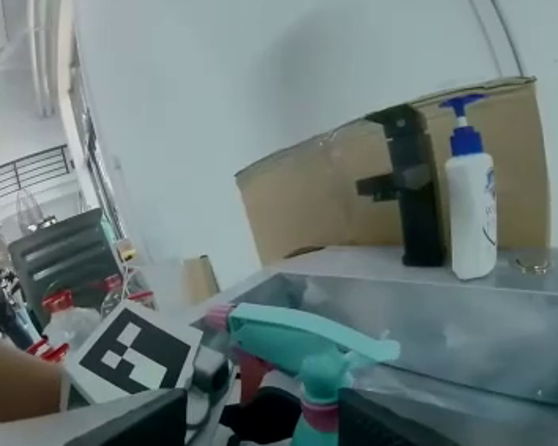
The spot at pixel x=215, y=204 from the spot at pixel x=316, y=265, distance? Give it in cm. Estimated: 49.4 centimetres.
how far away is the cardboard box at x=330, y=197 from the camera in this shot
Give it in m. Its depth is about 0.447 metres.
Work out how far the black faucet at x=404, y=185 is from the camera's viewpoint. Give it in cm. The depth is 16.9 centimetres.
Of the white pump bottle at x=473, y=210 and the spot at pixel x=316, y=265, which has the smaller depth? The white pump bottle at x=473, y=210 sits closer.
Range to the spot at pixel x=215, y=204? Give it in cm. Somewhere near 76.1 centimetres.
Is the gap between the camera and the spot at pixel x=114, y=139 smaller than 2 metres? yes
